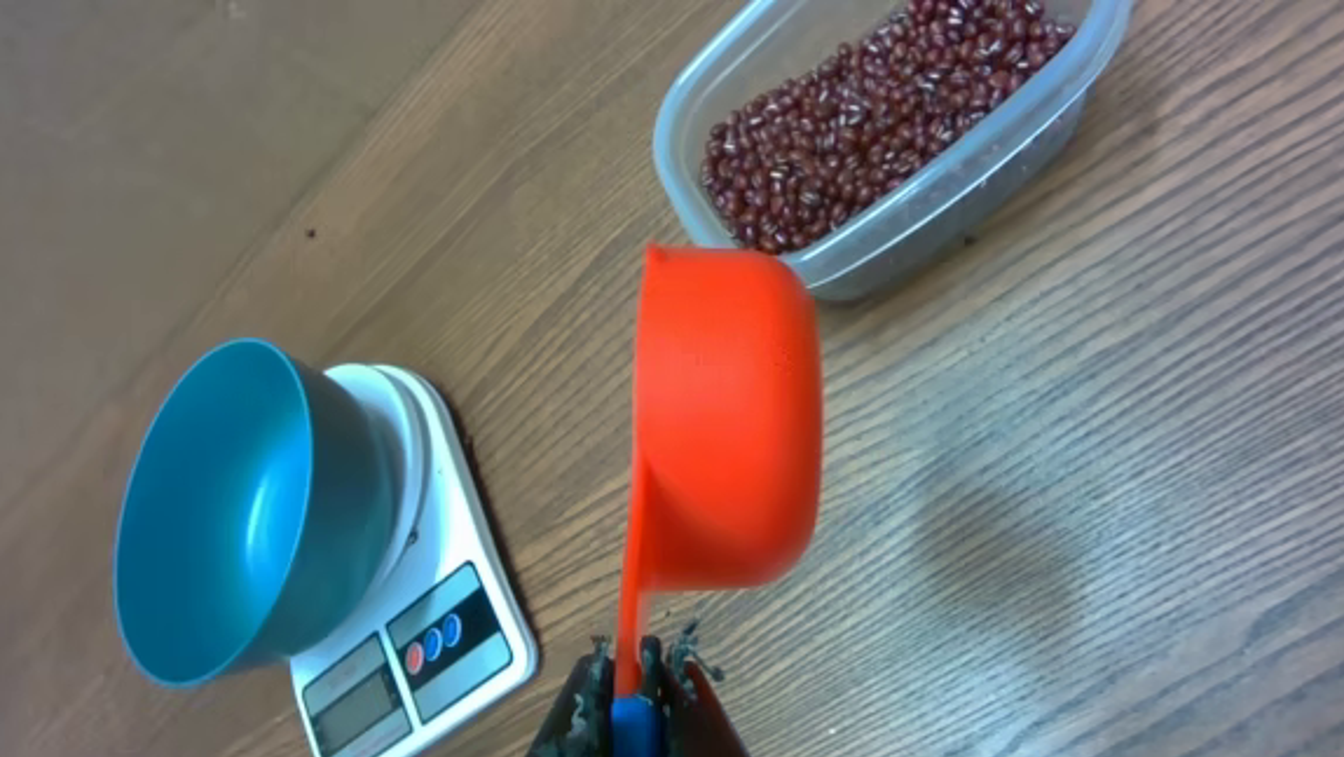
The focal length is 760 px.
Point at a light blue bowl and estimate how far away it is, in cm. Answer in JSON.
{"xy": [256, 519], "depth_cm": 43.9}
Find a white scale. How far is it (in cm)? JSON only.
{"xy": [427, 655], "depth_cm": 37.8}
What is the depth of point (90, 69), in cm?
47.1
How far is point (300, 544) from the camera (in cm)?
31.9
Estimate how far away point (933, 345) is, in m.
0.30
